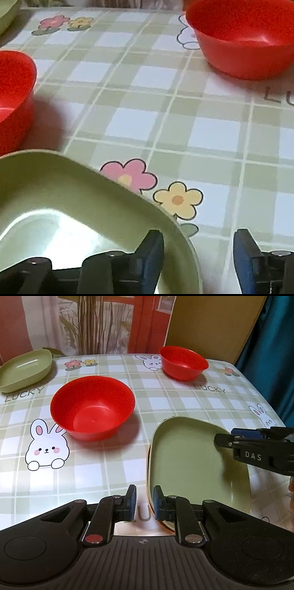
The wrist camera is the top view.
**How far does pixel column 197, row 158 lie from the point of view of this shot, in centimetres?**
24.7 centimetres

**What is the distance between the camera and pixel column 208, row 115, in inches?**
10.9 inches

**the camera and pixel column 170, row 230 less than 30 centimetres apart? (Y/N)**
Y

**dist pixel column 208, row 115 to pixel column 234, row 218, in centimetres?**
9.6 centimetres

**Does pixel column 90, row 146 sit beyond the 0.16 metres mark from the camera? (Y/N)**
Y

